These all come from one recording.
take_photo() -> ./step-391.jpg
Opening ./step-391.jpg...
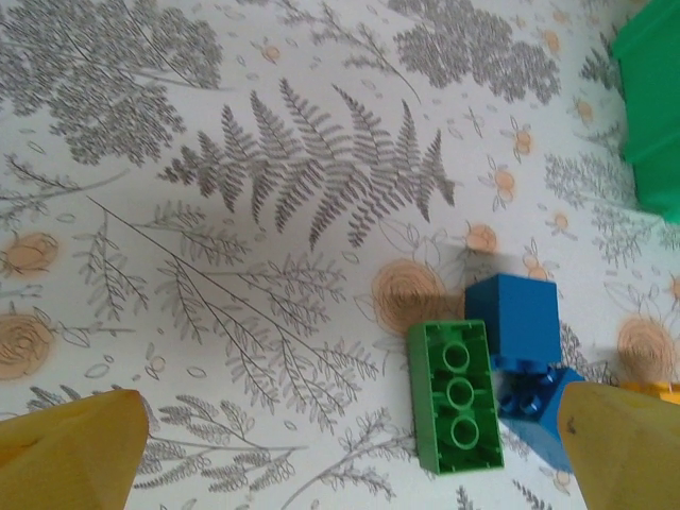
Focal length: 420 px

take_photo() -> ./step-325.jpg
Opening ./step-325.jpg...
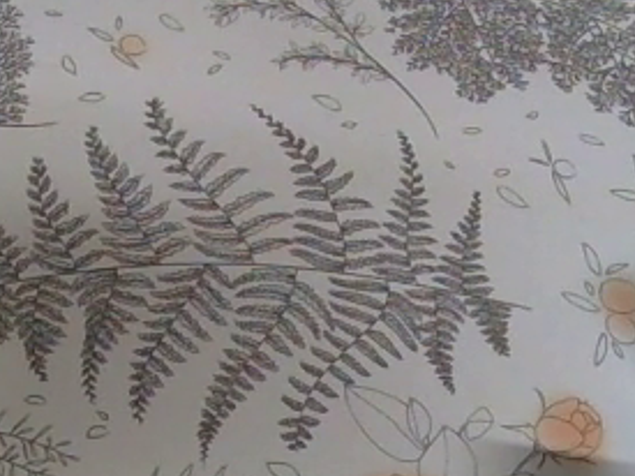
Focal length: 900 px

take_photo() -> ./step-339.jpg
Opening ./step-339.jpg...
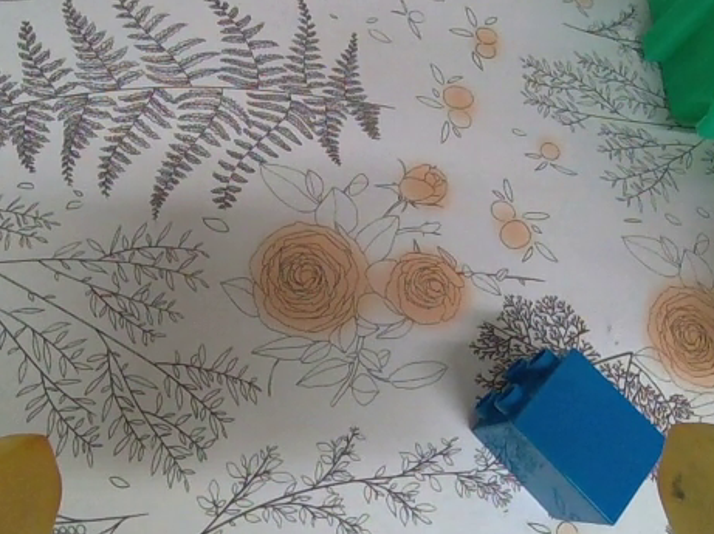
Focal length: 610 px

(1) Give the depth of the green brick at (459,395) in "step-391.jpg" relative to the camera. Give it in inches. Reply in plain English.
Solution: Maybe 7.4 inches.
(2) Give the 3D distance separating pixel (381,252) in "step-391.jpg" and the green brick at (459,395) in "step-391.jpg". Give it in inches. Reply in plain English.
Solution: About 3.1 inches apart.
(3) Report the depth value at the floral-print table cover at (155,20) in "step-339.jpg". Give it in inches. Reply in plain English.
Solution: 8.9 inches from the camera.
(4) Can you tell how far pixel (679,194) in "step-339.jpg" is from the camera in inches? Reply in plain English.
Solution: The depth is 9.8 inches.
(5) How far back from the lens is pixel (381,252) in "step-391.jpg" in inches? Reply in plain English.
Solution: That's 8.6 inches.
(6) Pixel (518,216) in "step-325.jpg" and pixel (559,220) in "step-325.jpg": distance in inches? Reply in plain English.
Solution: About 0.5 inches, straight-line.
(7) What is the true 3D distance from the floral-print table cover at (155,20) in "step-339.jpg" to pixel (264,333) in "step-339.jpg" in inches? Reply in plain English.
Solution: About 5.1 inches, straight-line.
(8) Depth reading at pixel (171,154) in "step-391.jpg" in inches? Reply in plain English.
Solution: 8.2 inches, roughly.
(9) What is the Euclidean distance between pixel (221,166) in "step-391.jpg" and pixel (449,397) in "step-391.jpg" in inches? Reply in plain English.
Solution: I get 6.3 inches.
